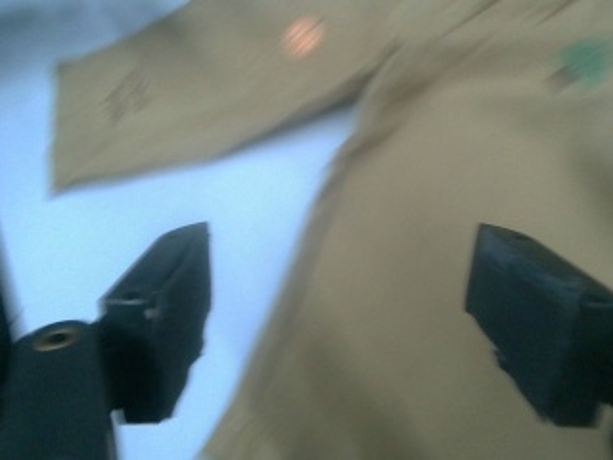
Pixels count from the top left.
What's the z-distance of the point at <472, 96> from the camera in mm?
235
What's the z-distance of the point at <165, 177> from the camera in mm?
237
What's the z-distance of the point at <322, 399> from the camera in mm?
162
